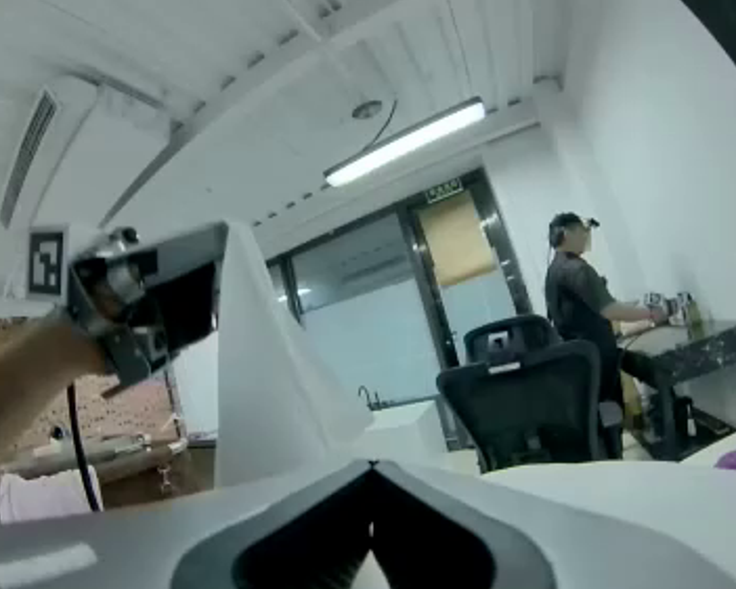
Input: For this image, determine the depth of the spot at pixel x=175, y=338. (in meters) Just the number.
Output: 0.25
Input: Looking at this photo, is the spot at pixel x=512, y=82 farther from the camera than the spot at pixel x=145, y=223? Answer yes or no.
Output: no
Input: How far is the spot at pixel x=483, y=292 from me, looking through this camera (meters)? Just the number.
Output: 2.90
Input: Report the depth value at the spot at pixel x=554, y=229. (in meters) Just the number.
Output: 1.62
